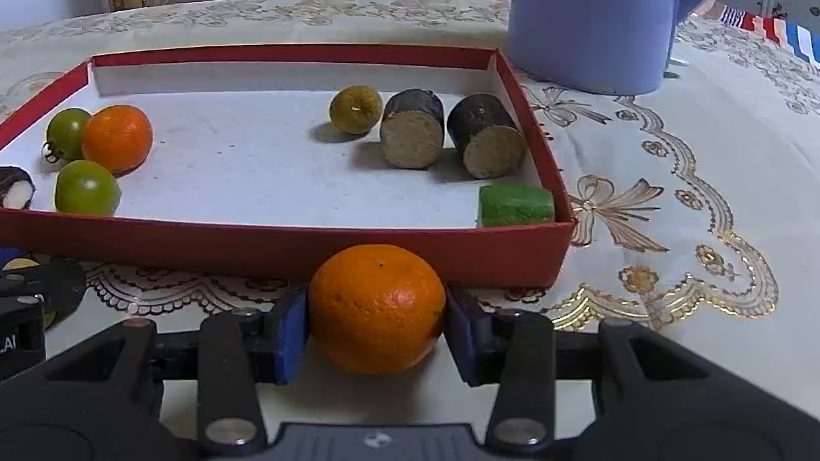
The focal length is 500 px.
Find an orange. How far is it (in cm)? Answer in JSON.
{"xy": [376, 301], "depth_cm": 12.1}
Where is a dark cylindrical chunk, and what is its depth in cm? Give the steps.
Position in the image: (490, 146)
Edge pixels: (468, 96), (504, 175)
Size in pixels = sqrt((504 - 468)^2 + (175 - 96)^2) = 87 px
True size ≈ 4.5 cm
Depth = focal length * true size / size in pixels = 500 * 4.5 / 87 = 25.9 cm
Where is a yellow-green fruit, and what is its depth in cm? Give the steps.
Position in the image: (358, 104)
Edge pixels: (356, 85), (356, 134)
Size in pixels = 134 - 85 = 49 px
True size ≈ 2.8 cm
Depth = focal length * true size / size in pixels = 500 * 2.8 / 49 = 28.6 cm
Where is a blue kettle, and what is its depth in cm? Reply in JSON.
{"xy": [600, 2], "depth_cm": 33.5}
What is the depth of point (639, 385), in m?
0.063
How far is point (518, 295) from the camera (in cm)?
18.8
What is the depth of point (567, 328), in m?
0.171
